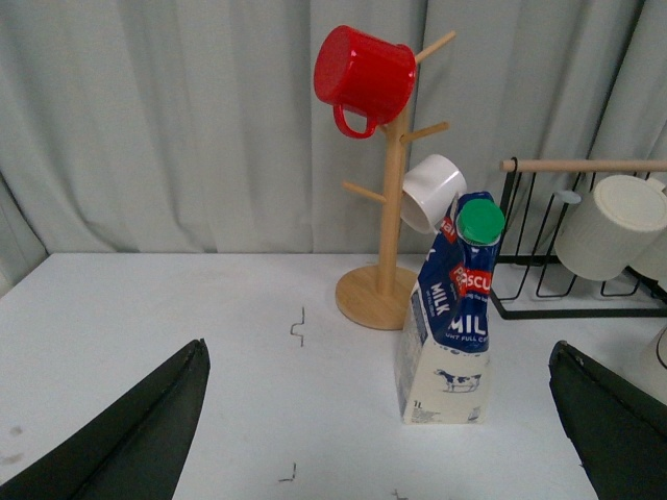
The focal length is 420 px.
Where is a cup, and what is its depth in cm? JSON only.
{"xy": [365, 73], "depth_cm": 34.5}
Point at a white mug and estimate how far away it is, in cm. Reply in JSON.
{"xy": [619, 218], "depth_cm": 40.8}
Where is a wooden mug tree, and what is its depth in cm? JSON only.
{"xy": [373, 292], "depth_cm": 52.8}
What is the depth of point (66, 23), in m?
0.430
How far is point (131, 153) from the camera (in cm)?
50.9
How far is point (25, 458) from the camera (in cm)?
34.5
